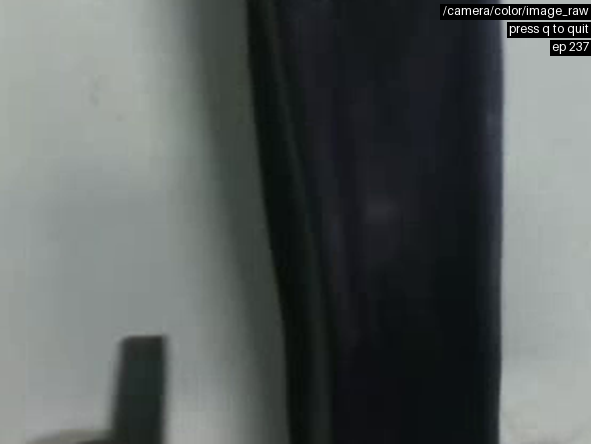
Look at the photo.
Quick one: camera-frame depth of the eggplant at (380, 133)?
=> ~21.2 centimeters
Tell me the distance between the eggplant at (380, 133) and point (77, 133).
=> ~5.6 centimeters
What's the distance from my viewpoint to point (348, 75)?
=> ~21.1 centimeters
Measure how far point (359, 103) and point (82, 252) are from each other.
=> ~5.7 centimeters
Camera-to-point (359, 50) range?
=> ~21.1 centimeters
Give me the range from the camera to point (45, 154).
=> ~22.8 centimeters
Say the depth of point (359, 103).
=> ~21.1 centimeters
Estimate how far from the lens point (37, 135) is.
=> ~22.8 centimeters
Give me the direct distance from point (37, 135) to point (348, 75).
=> ~5.8 centimeters
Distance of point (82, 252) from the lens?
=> ~22.8 centimeters
